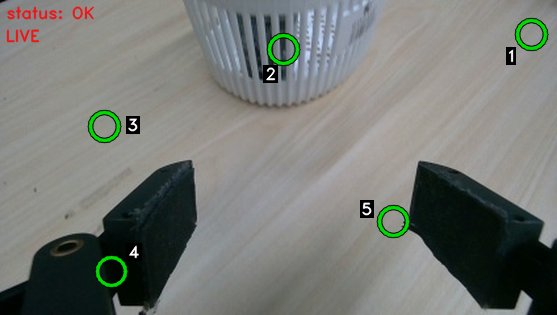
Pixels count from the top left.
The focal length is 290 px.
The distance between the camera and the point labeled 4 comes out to seven centimetres.
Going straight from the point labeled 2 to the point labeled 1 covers twenty-five centimetres.
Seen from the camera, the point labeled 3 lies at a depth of twenty-three centimetres.
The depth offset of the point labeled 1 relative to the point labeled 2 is nine centimetres.
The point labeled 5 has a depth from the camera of eighteen centimetres.
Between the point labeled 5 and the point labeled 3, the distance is twenty-three centimetres.
